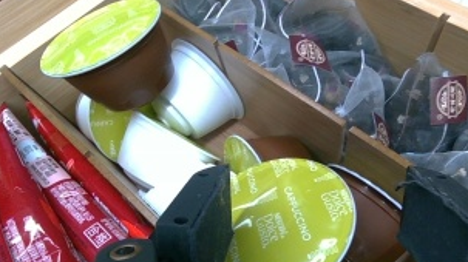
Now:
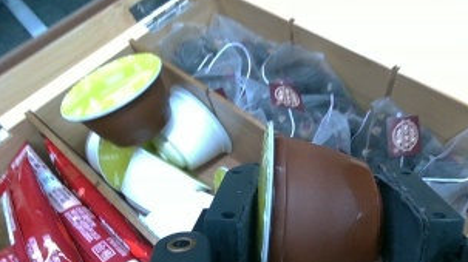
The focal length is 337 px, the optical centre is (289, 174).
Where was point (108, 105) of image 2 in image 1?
[97, 58]
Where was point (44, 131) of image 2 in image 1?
[23, 91]
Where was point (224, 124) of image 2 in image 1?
[236, 84]
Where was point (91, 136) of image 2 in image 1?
[82, 98]
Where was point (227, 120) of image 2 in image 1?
[240, 80]
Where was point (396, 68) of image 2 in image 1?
[444, 17]
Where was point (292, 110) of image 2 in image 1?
[317, 67]
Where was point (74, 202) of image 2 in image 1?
[62, 176]
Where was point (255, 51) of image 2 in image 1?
[270, 0]
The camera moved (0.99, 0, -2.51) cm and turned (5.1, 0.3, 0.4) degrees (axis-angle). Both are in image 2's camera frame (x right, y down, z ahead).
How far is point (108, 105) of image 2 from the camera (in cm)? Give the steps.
Same point in image 1: (97, 58)
Lens distortion: small
Corrected for the turn = (97, 58) rotated by (-5.1, -0.3, -0.4) degrees = (99, 92)
Parallax in y = 92 − 105 = -13 px
Pixels from centre = 92 − 174 = -82 px
Depth = (focal length × move down − pixels from centre × move ahead) ÷ parallax = (337 × 0 − (-82) × (-2.51)) ÷ (-13) = (0 − 205.82) ÷ (-13) = -205.82 ÷ (-13) = 15.8 cm
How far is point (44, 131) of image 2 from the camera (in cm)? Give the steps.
Same point in image 1: (23, 91)
Lens distortion: small
Corrected for the turn = (23, 91) rotated by (-5.1, -0.3, -0.4) degrees = (24, 124)
Parallax in x = 24 − 44 = -20 px
Pixels from centre = 24 − 289 = -265 px
Depth = (focal length × move right − pixels from centre × move ahead) ÷ parallax = (337 × 0.99 − (-265) × (-2.51)) ÷ (-20) = (333.63 − 665.15) ÷ (-20) = -331.52 ÷ (-20) = 16.6 cm
